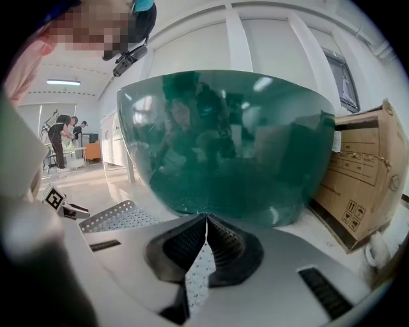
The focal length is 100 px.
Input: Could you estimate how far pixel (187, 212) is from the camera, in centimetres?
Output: Roughly 40.2 centimetres.
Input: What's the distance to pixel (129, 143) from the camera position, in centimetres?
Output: Roughly 36.3 centimetres.
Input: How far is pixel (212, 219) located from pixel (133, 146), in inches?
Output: Roughly 17.2 inches.
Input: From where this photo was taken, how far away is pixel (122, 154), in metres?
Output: Roughly 0.782 metres.
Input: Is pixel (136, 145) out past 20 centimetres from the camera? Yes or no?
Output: Yes.
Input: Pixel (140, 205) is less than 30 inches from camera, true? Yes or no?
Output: Yes.
